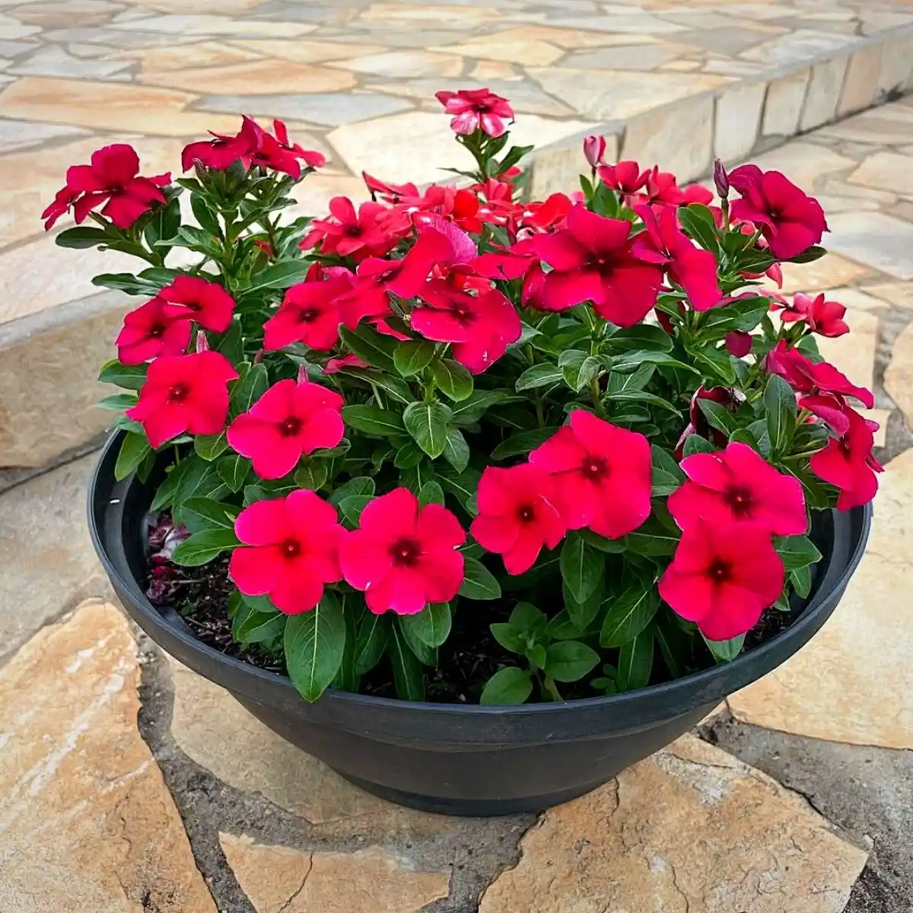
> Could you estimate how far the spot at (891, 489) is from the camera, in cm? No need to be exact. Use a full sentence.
The spot at (891, 489) has a depth from the camera of 102 centimeters.
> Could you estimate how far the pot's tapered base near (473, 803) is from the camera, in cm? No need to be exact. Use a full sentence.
The pot's tapered base near (473, 803) has a depth from the camera of 74 centimeters.
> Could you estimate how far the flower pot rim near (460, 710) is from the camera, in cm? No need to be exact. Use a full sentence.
The flower pot rim near (460, 710) has a depth from the camera of 60 centimeters.
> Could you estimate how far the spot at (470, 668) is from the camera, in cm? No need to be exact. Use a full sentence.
The spot at (470, 668) has a depth from the camera of 70 centimeters.
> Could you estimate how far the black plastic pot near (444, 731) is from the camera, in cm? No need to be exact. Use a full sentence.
The black plastic pot near (444, 731) has a depth from the camera of 61 centimeters.
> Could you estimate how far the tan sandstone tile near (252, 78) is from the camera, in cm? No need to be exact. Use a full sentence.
The tan sandstone tile near (252, 78) has a depth from the camera of 177 centimeters.
